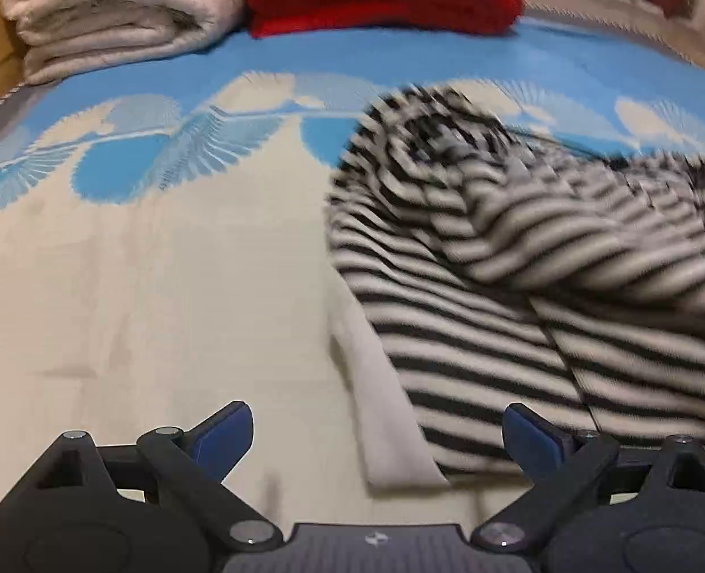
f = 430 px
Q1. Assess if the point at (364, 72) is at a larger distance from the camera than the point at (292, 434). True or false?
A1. True

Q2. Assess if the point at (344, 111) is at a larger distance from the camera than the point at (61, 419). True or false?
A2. True

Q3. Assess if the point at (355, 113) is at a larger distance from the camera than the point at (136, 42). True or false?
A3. False

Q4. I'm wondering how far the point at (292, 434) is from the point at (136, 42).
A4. 34.2 in

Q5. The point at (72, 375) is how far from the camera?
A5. 9.6 in

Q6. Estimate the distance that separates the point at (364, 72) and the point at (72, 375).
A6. 21.8 in

